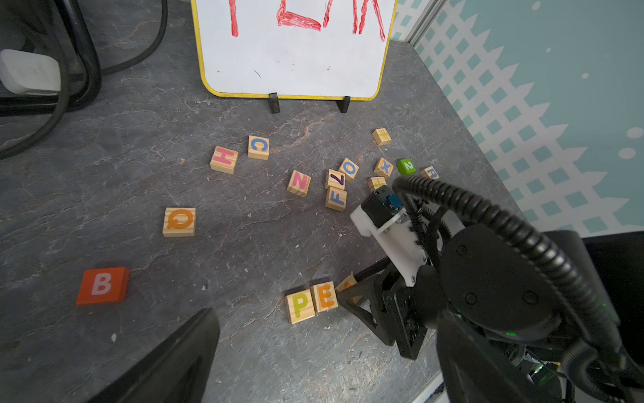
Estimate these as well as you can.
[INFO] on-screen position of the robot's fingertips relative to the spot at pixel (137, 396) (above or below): above
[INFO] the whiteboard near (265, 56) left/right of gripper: left
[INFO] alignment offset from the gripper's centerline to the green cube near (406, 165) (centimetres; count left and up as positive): -16.4, -6.7
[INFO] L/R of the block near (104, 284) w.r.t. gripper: left
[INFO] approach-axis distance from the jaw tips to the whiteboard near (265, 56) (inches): 13.3
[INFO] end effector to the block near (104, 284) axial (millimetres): 92
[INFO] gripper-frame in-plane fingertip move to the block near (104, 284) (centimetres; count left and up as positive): 20.8, -7.8
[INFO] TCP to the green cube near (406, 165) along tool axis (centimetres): 36.7
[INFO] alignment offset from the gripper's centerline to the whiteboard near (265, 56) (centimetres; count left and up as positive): 9.2, 11.0
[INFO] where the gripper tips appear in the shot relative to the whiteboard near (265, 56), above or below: below
